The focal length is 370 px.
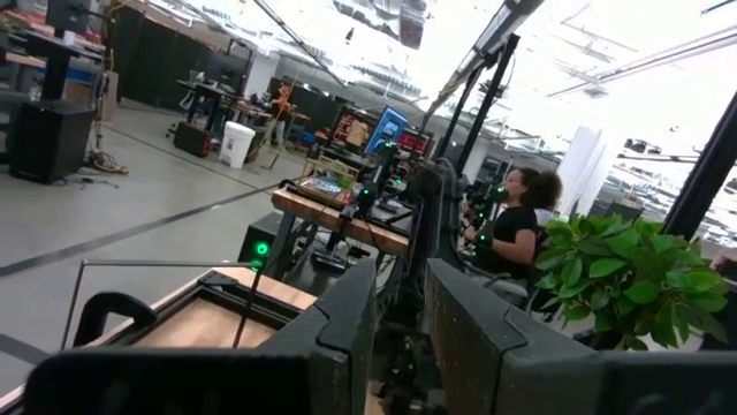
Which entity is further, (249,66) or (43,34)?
(249,66)

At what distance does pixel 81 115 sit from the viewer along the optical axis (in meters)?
2.959

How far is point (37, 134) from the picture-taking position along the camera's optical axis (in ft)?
8.814

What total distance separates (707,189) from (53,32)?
182.36 inches

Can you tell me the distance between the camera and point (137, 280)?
214.8 cm

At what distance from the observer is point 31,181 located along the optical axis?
2743 mm

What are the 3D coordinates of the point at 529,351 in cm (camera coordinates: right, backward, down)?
(2.4, -5.7, 2.2)

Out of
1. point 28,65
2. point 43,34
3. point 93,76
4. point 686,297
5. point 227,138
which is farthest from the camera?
point 227,138

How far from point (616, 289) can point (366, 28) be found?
5.249 metres

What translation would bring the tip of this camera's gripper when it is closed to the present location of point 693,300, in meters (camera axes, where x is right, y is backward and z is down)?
(0.358, -0.310, 0.083)

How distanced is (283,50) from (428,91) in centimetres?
211.5

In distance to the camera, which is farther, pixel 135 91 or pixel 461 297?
pixel 135 91

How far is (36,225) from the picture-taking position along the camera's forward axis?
7.380 ft

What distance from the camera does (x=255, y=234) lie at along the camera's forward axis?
221.5cm

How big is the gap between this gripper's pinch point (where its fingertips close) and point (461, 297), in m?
0.033

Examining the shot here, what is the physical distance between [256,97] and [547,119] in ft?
13.022

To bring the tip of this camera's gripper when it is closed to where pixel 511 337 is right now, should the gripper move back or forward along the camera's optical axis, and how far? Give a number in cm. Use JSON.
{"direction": "back", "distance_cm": 4.8}

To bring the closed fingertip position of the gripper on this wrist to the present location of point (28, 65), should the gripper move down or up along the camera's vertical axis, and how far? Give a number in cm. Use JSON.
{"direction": "up", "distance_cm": 113.8}

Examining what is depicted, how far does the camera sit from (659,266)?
0.435 meters

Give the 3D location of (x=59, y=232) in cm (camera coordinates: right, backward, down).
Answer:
(-192.7, -227.8, 13.5)

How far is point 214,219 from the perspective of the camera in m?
3.369

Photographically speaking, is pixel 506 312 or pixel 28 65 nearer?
pixel 506 312

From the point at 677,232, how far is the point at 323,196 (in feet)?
4.759

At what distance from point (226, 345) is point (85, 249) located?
219.9cm

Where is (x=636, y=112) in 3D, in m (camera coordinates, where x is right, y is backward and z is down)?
(3.084, -4.283, -1.138)

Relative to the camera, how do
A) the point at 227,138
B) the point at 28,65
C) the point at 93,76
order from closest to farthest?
1. the point at 28,65
2. the point at 93,76
3. the point at 227,138

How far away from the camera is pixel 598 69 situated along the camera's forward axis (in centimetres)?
413.7
